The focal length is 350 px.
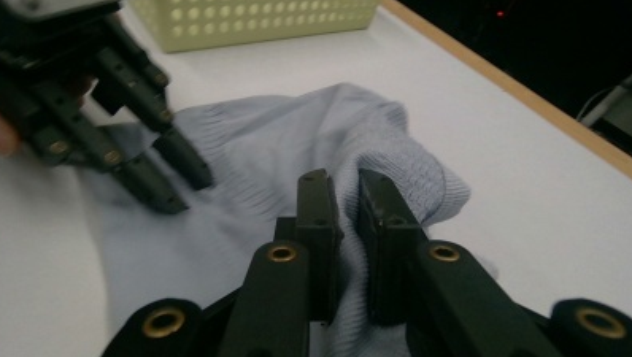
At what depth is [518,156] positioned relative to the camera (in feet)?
1.11

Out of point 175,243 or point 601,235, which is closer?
point 175,243

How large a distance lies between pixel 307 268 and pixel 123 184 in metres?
0.16

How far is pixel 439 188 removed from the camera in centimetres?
13.9

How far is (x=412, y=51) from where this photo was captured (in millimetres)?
439

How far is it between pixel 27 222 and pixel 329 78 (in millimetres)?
271

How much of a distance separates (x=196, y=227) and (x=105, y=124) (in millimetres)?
109

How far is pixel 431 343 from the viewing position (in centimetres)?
6.2

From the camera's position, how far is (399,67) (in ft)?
1.32

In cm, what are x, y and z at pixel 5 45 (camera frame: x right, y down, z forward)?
(-13.3, -5.7, 14.5)

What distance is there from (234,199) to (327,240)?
5.62 inches

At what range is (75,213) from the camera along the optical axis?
199 mm

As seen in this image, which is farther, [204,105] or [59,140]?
[204,105]

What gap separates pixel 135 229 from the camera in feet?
0.64

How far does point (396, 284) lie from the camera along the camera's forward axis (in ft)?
0.26

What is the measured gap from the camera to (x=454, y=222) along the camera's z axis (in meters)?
0.26

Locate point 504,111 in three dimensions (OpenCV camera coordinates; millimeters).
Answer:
(213, -76, 391)

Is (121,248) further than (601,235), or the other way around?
(601,235)

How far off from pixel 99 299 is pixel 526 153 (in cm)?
37.4

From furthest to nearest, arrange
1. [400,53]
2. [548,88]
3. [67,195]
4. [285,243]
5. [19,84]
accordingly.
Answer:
[548,88]
[400,53]
[67,195]
[19,84]
[285,243]

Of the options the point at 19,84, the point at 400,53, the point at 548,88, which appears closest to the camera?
the point at 19,84

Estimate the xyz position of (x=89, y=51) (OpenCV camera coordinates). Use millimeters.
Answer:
(-119, -67, 178)
